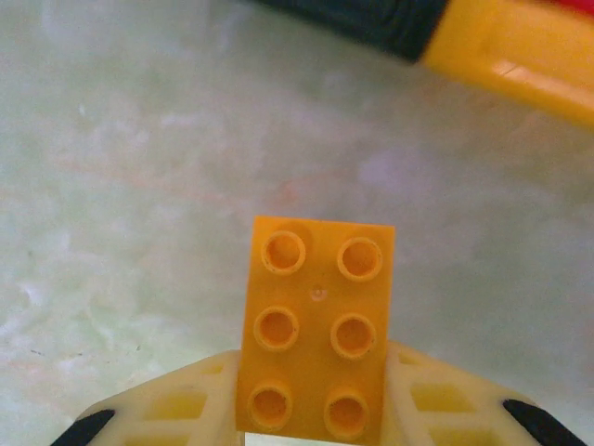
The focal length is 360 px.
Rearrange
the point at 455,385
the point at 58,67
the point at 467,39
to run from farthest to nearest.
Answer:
the point at 58,67
the point at 467,39
the point at 455,385

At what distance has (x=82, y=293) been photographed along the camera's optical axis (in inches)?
5.77

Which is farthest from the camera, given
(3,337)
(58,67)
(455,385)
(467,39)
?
(58,67)

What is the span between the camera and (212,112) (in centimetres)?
16.0

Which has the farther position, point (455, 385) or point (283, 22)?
point (283, 22)

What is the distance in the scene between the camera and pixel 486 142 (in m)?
0.156

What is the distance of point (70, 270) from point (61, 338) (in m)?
0.027

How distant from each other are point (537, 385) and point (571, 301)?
0.036m

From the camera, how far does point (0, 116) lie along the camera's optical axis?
161 mm

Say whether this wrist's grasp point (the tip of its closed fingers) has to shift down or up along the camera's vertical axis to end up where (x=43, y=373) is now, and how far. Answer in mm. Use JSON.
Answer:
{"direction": "down", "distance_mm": 23}

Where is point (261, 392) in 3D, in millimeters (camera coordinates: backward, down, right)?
(-75, 35, -8)

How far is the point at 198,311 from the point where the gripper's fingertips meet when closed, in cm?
6.7

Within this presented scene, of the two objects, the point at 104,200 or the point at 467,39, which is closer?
the point at 467,39

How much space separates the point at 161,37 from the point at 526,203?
0.586 feet

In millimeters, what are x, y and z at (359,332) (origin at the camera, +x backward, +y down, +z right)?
(-76, 23, 13)

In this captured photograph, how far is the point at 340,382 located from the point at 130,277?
0.107 meters

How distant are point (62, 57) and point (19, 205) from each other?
0.071m

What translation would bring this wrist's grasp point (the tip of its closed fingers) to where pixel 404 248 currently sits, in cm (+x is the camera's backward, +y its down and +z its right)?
(-5.6, -2.6, 4.1)

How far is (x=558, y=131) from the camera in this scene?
0.514 ft

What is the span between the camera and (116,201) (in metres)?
0.153

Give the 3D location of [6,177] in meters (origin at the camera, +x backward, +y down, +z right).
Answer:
(-0.156, -0.020, -0.128)

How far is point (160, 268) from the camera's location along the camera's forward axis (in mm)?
148

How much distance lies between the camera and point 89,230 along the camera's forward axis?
0.151 metres

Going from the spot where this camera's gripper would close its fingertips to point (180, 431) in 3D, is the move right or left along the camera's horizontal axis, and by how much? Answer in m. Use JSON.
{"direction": "left", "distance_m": 0.021}

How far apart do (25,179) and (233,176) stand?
0.298ft

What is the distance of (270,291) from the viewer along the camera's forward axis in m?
0.078
